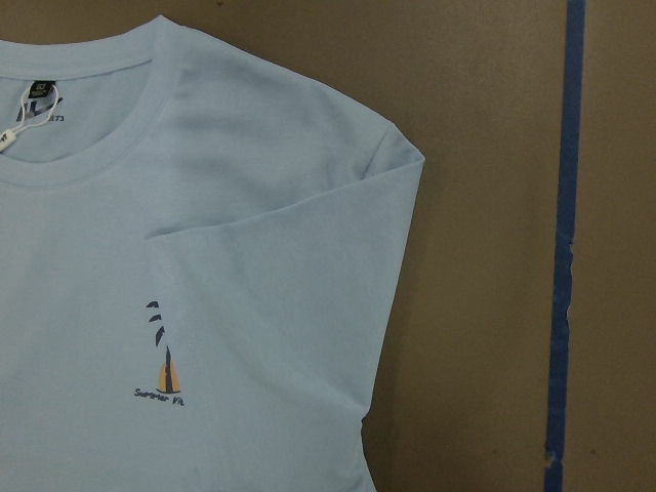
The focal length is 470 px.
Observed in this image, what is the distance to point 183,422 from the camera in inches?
11.91

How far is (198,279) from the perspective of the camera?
30.3 cm

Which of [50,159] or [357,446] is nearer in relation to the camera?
[357,446]

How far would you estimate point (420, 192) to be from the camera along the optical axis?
0.937ft

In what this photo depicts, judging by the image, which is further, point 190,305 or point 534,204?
point 190,305

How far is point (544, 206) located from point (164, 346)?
250 millimetres

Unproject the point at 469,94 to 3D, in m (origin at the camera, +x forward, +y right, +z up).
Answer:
(0.282, 0.084, 0.089)

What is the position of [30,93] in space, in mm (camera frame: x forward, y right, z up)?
(319, -202, 102)

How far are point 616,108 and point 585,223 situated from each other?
6.8 centimetres

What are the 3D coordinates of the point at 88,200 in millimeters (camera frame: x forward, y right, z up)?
(314, -159, 29)

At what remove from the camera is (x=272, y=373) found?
29.5 centimetres

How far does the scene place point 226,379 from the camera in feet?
0.98

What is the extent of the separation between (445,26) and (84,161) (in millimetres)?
246

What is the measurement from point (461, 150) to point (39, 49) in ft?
0.94

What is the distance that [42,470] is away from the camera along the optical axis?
0.32 meters

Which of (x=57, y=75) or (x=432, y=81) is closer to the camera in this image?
(x=432, y=81)

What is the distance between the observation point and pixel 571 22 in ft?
0.90

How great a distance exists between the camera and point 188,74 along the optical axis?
30.4 centimetres

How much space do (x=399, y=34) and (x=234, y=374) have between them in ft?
0.77

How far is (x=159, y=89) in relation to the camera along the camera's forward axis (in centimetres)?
30.7

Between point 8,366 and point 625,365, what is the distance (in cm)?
38.9
